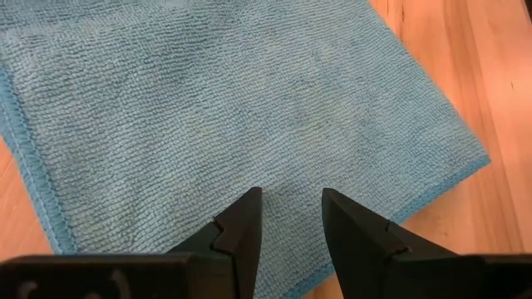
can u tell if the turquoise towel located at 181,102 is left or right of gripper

Left.

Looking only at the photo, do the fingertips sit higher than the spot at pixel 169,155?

No.

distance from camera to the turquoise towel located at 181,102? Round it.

About 11 cm.

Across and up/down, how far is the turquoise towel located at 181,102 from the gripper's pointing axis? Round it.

5 cm to the left / 4 cm up.

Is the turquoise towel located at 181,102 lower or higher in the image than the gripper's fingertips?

Higher.

